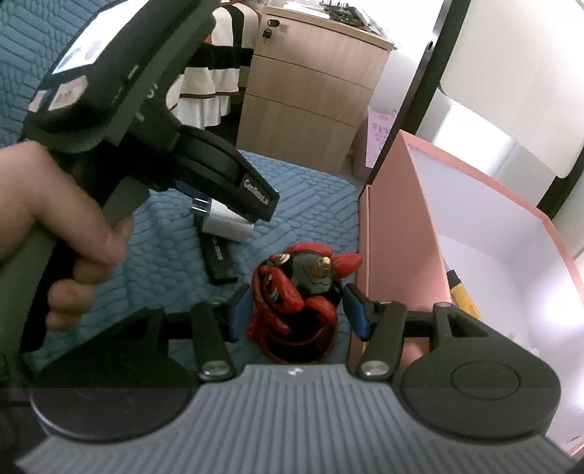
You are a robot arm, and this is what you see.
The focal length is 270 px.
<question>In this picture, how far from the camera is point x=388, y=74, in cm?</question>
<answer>about 105.4 centimeters</answer>
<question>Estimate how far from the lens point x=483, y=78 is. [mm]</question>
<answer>about 235 millimeters</answer>
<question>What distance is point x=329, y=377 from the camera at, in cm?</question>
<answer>about 5.4 centimeters</answer>
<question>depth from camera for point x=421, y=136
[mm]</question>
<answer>about 1115 millimeters</answer>
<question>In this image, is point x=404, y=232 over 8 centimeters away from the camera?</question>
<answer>yes</answer>
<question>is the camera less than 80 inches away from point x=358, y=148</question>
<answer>yes</answer>
